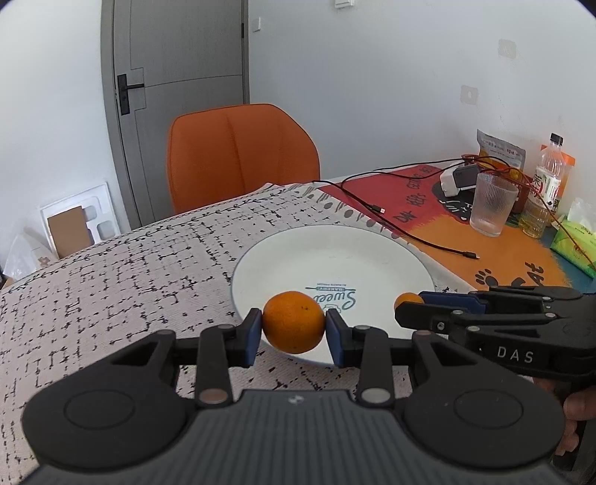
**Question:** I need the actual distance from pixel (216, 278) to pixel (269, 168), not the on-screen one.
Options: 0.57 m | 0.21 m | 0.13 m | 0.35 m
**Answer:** 0.57 m

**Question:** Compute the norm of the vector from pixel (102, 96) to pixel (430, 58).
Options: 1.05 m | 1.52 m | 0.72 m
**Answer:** 1.52 m

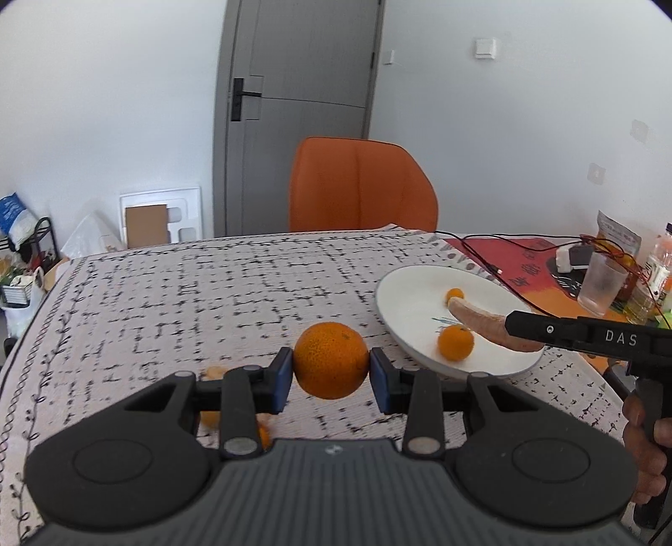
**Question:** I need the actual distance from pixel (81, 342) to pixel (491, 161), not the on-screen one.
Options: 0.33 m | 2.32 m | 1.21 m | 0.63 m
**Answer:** 1.21 m

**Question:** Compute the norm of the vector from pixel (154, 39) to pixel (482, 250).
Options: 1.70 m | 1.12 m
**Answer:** 1.70 m

